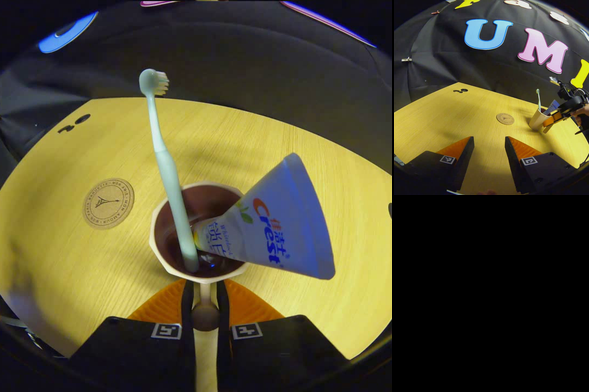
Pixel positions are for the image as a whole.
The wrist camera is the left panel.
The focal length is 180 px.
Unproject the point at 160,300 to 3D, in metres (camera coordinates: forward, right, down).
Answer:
(0.093, -0.024, 0.077)

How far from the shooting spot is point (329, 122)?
0.789ft

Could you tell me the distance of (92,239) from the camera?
0.209 meters

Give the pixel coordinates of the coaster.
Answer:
(109, 203)

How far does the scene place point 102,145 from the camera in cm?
32.0

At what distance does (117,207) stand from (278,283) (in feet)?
0.786

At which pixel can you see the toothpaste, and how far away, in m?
[279,223], 0.050 m

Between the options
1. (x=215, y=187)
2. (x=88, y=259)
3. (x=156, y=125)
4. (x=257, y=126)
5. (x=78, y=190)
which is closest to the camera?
(x=156, y=125)

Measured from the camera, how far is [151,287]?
171 millimetres

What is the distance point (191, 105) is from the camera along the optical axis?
36.1 centimetres

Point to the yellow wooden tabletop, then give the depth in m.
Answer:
(317, 163), 0.252 m

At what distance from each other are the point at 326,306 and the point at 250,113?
42.3 cm

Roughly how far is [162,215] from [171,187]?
25mm

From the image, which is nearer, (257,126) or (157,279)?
(157,279)

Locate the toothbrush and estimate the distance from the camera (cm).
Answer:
(167, 163), 10.9 cm

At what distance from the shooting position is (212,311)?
89 millimetres

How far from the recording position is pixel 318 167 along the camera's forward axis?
0.246 m

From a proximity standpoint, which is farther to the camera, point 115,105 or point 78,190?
point 115,105

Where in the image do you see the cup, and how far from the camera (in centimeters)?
(169, 243), 13.0 centimeters

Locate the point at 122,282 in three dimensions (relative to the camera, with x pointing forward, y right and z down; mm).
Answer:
(175, -92, 118)

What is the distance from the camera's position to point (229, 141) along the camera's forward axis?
289mm

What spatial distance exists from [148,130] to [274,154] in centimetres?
24.8
